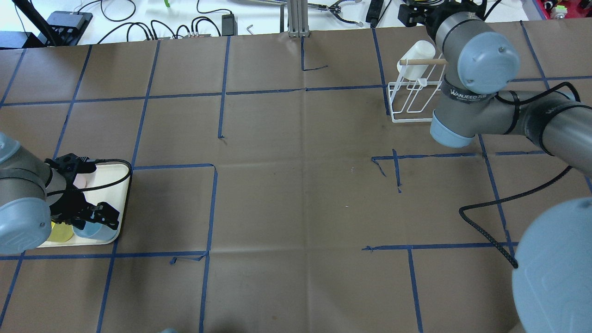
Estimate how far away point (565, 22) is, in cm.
103.7
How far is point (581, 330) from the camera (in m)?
0.200
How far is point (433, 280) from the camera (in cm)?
74.2
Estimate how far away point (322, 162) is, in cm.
88.1
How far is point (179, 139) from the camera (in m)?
0.938
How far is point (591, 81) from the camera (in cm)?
94.5
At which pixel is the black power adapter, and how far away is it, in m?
(229, 24), 1.206 m
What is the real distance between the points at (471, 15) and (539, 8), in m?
0.921
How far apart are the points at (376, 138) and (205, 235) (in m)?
0.525
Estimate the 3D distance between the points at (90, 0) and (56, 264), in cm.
107.9
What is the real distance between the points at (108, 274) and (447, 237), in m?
0.828
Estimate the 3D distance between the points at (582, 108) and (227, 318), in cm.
75.5
